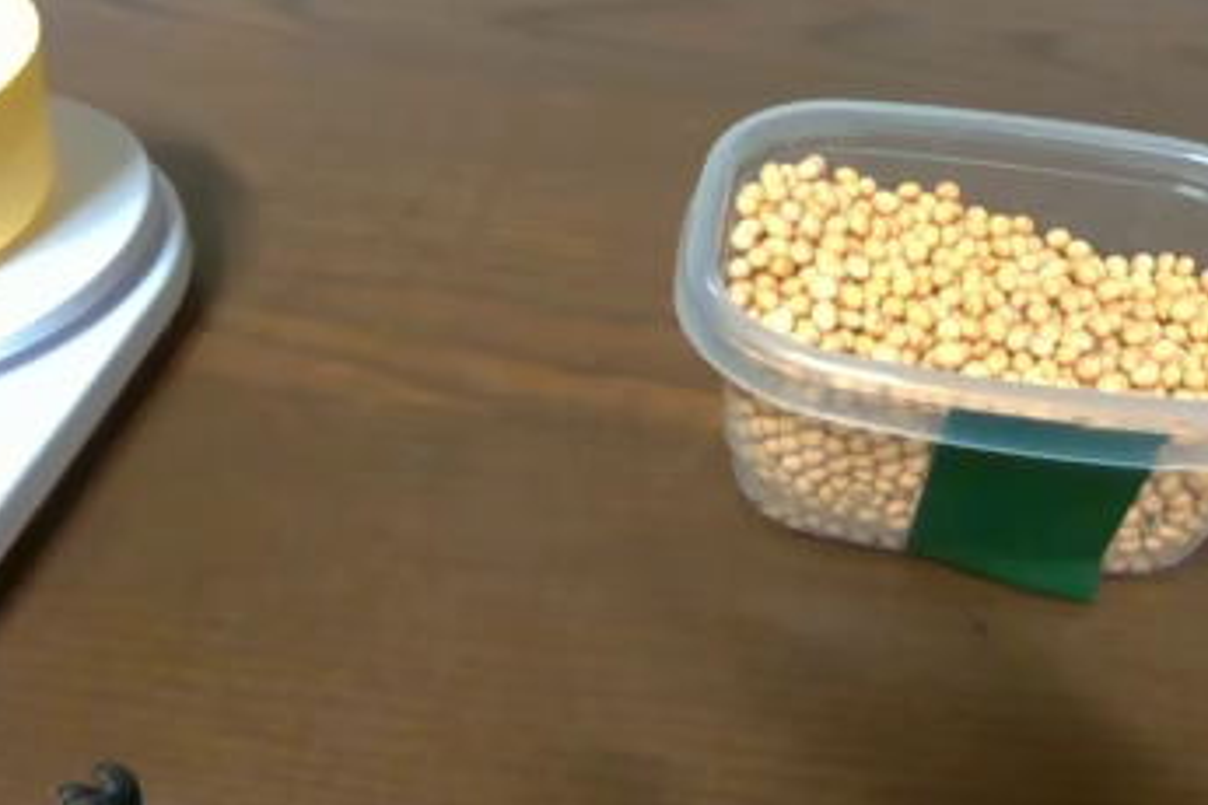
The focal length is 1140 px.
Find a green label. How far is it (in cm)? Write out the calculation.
Pixel: (1024, 512)
Edges: (933, 467), (1122, 521)
Apparent size = √((1122 - 933)² + (521 - 467)²) = 197 px
Real size ≈ 4.7 cm
Distance = focal length × real size / apparent size = 1140 × 4.7 / 197 = 27.2 cm
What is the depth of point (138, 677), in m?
0.260
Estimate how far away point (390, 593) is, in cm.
28.1
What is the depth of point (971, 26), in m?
0.520
